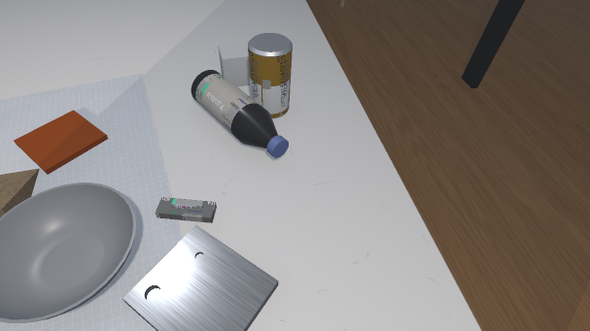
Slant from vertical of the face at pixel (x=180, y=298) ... 90°
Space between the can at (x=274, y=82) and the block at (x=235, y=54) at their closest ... 0.041 m
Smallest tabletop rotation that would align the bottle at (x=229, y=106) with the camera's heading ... 46°
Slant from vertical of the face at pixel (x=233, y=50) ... 90°
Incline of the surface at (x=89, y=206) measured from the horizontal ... 49°
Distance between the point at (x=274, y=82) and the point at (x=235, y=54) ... 0.124 m
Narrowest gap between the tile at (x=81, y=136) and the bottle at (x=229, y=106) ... 0.143 m
